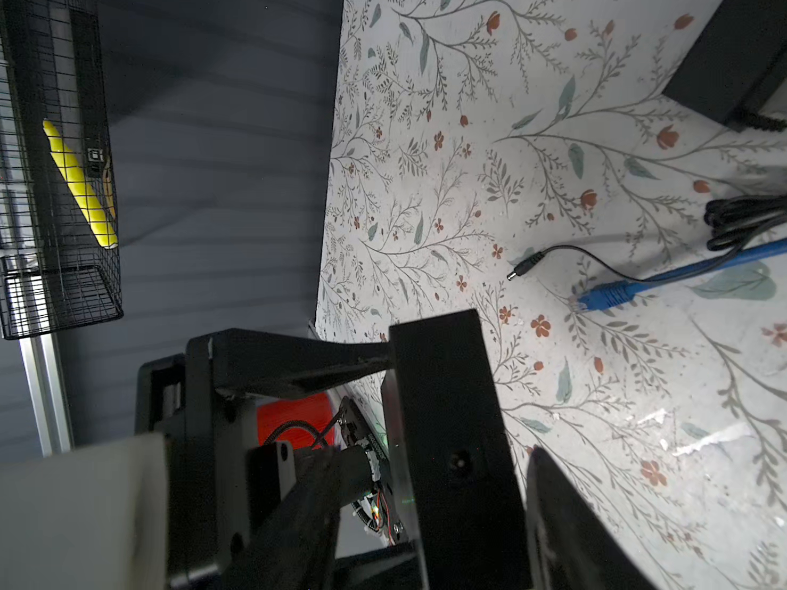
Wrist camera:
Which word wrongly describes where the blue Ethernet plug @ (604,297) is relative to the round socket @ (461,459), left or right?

Left

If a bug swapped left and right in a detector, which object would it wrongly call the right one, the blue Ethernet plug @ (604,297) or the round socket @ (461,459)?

The round socket

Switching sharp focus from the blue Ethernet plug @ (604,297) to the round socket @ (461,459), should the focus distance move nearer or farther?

Nearer

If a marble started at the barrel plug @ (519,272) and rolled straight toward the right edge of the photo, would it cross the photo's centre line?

No

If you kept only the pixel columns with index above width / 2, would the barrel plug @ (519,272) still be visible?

Yes

